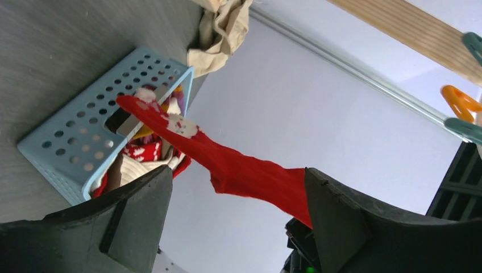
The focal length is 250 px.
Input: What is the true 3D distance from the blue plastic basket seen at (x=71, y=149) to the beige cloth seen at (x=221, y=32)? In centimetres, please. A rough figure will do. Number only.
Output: 35
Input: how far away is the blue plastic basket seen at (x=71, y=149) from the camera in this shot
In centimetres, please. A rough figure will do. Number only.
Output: 24
